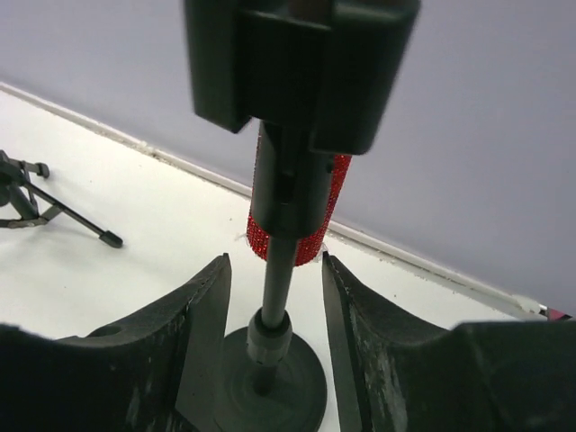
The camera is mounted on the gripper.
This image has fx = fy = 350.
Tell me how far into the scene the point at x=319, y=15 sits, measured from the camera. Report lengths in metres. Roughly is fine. About 0.06 m from the camera.
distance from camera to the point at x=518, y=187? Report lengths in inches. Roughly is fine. About 12 in.
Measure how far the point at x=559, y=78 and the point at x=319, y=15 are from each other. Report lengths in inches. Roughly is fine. Just about 11 in.
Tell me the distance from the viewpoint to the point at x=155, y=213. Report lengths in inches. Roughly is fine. 16 in.
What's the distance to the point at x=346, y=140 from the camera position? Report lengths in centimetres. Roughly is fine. Roughly 7 cm.
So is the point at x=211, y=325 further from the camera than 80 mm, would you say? yes
